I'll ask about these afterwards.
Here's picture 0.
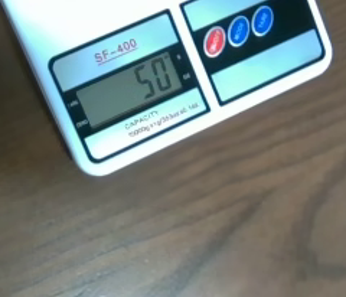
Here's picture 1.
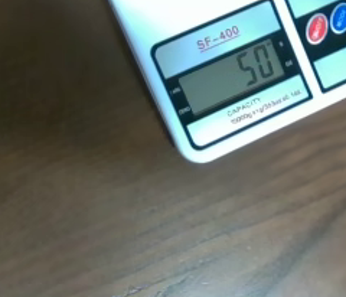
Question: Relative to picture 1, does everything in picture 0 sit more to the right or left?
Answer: left

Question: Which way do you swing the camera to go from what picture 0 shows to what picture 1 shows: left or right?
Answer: left

